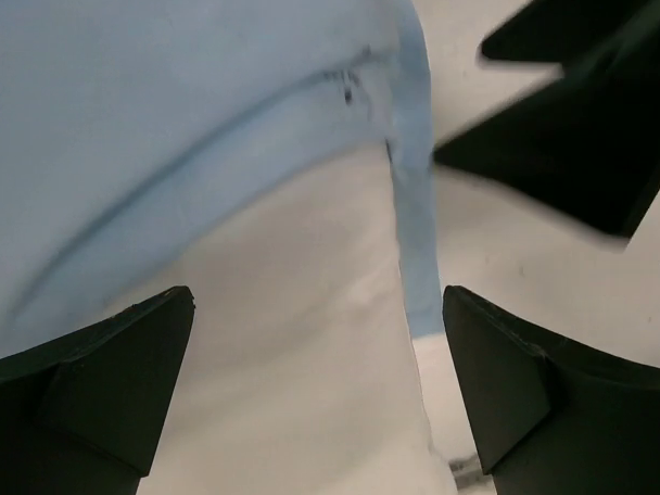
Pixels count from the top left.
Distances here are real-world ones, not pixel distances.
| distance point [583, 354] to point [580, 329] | 0.344 m |
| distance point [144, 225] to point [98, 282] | 0.042 m |
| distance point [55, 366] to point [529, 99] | 0.163 m |
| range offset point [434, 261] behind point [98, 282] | 0.117 m |
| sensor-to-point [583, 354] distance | 0.083 m |
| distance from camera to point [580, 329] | 0.375 m |
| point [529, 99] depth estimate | 0.151 m |
